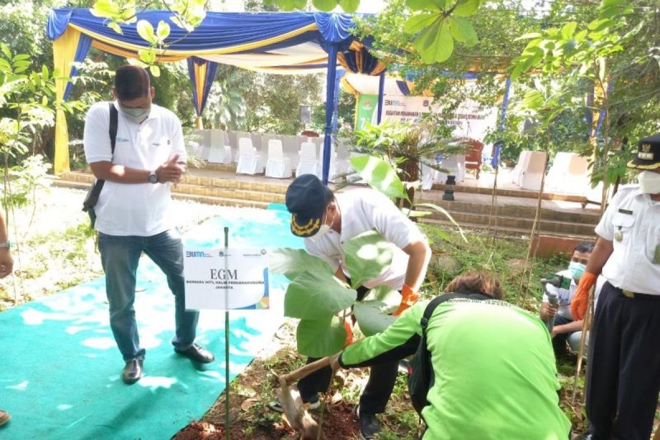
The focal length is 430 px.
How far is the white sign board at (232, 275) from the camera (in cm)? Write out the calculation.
Edges: (184, 279), (268, 279)
Real size ≈ 33.7 cm
Size in pixels = 268 − 184 = 84 px
Depth = focal length × real size / size in pixels = 430 × 33.7 / 84 = 172.5 cm
